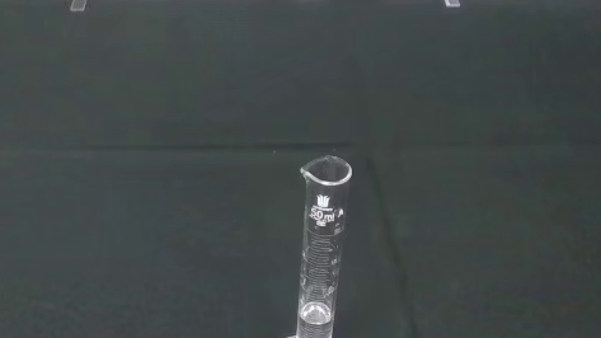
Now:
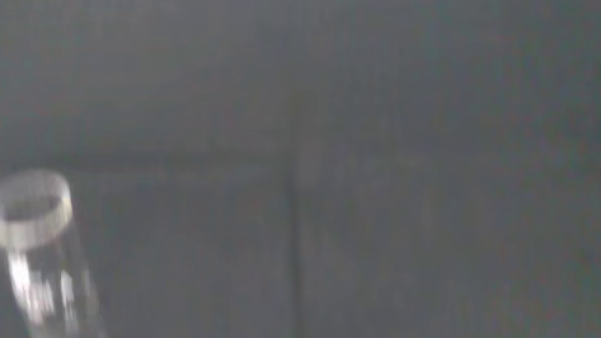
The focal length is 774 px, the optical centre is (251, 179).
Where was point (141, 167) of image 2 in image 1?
[261, 152]
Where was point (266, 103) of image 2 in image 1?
[344, 108]
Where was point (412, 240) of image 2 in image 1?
[465, 209]
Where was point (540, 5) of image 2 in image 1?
[538, 42]
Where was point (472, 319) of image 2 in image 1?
[511, 261]
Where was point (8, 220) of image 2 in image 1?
[316, 174]
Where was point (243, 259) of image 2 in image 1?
[349, 219]
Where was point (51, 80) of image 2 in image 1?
[174, 83]
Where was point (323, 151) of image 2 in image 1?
[393, 146]
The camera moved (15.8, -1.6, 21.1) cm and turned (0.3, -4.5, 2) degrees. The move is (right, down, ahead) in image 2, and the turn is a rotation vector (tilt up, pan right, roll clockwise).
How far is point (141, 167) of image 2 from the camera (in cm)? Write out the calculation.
In image 1: (261, 152)
Lens distortion: small
With the camera's turn undone = (261, 152) rotated by (-0.3, 4.5, -2) degrees = (321, 155)
Parallax in x = 321 - 141 = 180 px
Pixels from centre = 321 - 251 = 70 px
Depth = (focal length · move right - pixels from centre · move ahead) / parallax = (774 · 15.8 - 70 · 21.1) / 180 = (12229.2 - 1477) / 180 = 10752.2 / 180 = 59.7 cm
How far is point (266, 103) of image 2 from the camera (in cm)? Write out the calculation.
In image 1: (344, 108)
Lens distortion: small
With the camera's turn undone = (344, 108) rotated by (-0.3, 4.5, -2) degrees = (404, 107)
Parallax in x = 404 - 266 = 138 px
Pixels from centre = 404 - 251 = 153 px
Depth = (focal length · move right - pixels from centre · move ahead) / parallax = (774 · 15.8 - 153 · 21.1) / 138 = (12229.2 - 3228.3) / 138 = 9000.9 / 138 = 65.2 cm
